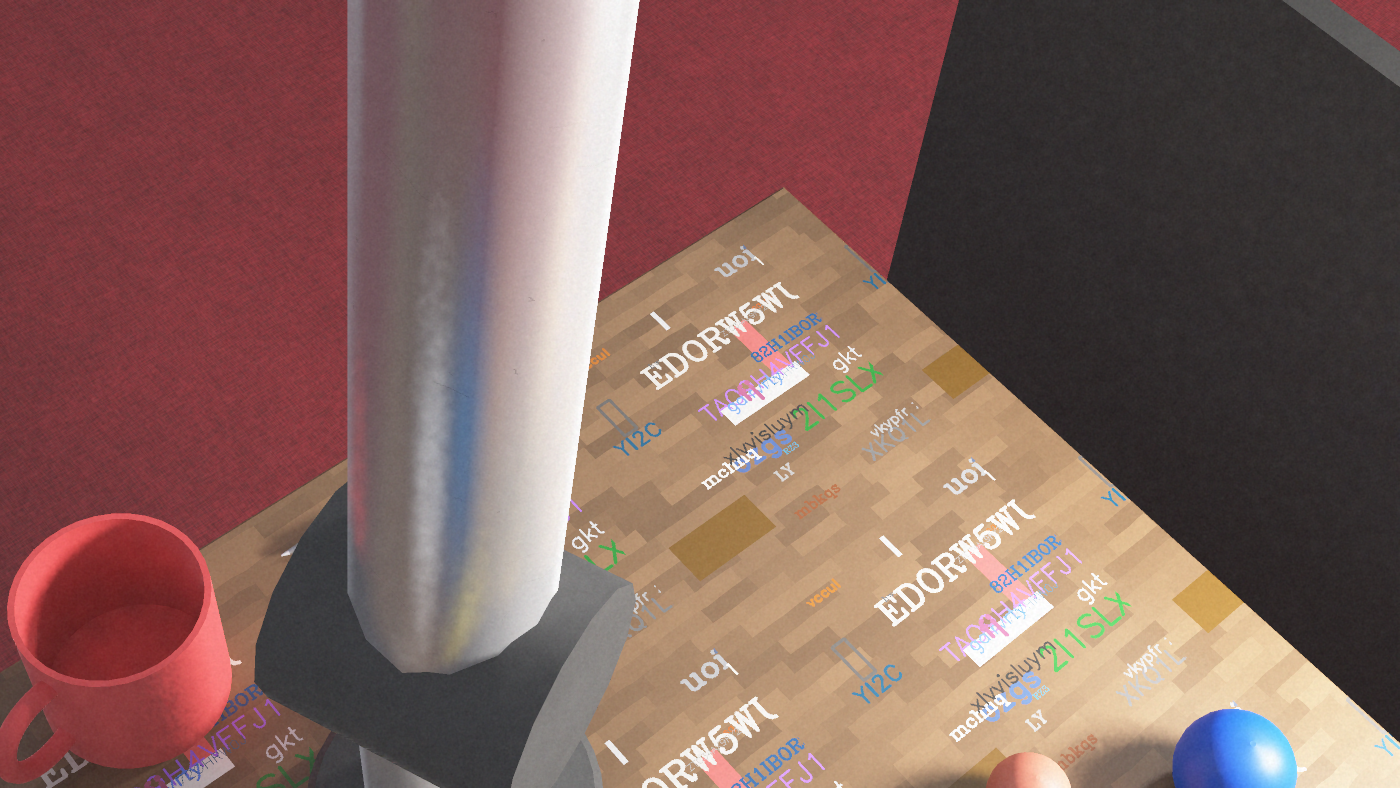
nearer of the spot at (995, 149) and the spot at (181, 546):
The spot at (181, 546).
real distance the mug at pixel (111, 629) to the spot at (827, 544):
356 mm.
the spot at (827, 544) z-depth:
1011 mm.
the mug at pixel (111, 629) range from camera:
945 mm.
